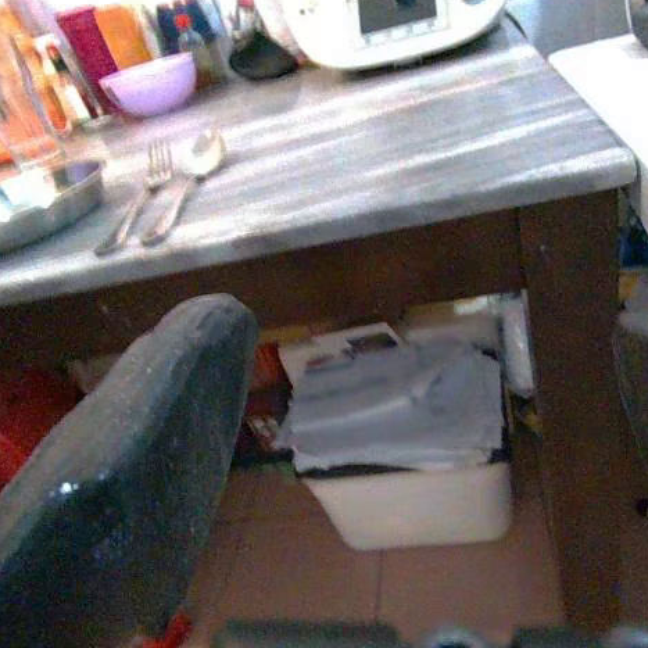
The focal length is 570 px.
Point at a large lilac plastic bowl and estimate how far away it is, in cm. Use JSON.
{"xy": [154, 86], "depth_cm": 78.6}
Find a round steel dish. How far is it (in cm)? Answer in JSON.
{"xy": [15, 221], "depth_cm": 41.9}
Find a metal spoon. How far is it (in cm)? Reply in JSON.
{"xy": [210, 149], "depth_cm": 49.0}
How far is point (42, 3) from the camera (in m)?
0.941
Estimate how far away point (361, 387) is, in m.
0.893
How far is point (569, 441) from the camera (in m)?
0.466
